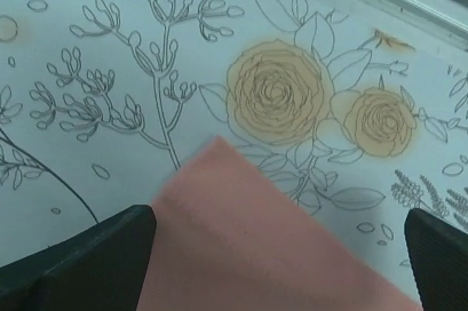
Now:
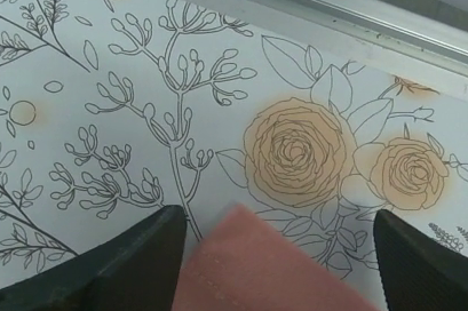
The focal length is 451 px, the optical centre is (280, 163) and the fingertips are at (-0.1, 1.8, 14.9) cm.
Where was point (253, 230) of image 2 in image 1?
[231, 163]
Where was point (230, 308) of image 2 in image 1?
[205, 235]
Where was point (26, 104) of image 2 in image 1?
[8, 20]
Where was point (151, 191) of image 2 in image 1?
[133, 118]
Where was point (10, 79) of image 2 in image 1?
out of view
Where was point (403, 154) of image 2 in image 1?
[376, 104]
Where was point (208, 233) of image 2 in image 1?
[187, 163]
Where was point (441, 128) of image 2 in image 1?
[413, 83]
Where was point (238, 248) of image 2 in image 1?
[216, 179]
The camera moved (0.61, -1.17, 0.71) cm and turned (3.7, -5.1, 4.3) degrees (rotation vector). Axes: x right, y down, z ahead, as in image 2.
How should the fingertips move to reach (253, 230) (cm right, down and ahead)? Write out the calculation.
Match in image 1: (231, 163)
Lens distortion: small
With the camera's turn undone = (231, 163) rotated by (-3.7, 5.1, -4.3) degrees = (272, 194)
Disparity in y = 194 - 230 = -36 px
Pixels from centre = 194 - 163 = 31 px
Depth = (focal length * move down - pixels from centre * move ahead) / disparity = (451 * (-1.17) - 31 * 0.71) / (-36) = (-527.67 - 22.01) / (-36) = -549.68 / (-36) = 15.3 cm
Right of the camera = (x - centre x) * depth / focal length = (253 - 280) * 15.3 / 451 = -0.9 cm
Down from the camera = (y - centre y) * depth / focal length = (230 - 163) * 15.3 / 451 = 2.3 cm
Offset = (right, down, depth) - fingertips = (-0.9, 2.3, 15.3) - (-0.1, 1.8, 14.9) = (-0.8, 0.5, 0.4) cm
If I closed now, would that point be between the fingertips? yes
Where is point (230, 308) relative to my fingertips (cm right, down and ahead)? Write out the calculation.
Match in image 1: (205, 235)
Lens distortion: small
With the camera's turn undone = (205, 235) rotated by (-3.7, 5.1, -4.3) degrees = (252, 268)
Disparity in y = 268 - 308 = -40 px
Pixels from centre = 268 - 163 = 105 px
Depth = (focal length * move down - pixels from centre * move ahead) / disparity = (451 * (-1.17) - 105 * 0.71) / (-40) = (-527.67 - 74.55) / (-40) = -602.22 / (-40) = 15.1 cm
Right of the camera = (x - centre x) * depth / focal length = (230 - 280) * 15.1 / 451 = -1.7 cm
Down from the camera = (y - centre y) * depth / focal length = (308 - 163) * 15.1 / 451 = 4.9 cm
Offset = (right, down, depth) - fingertips = (-1.7, 4.9, 15.1) - (-0.1, 1.8, 14.9) = (-1.6, 3.1, 0.2) cm
If I closed now, would that point be between the fingertips? no
